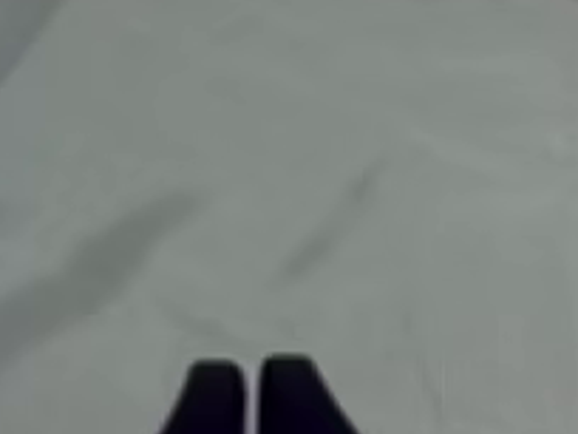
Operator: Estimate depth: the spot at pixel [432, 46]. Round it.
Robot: About 57 cm
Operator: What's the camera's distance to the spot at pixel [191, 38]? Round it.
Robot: About 49 cm
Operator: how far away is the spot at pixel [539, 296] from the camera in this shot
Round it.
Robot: About 46 cm
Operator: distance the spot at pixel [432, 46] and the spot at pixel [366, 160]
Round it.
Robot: About 12 cm
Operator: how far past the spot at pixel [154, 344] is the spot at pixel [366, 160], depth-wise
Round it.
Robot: About 11 cm
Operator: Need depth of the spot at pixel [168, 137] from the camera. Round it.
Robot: About 44 cm
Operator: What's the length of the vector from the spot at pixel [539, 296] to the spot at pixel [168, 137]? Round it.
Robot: About 17 cm
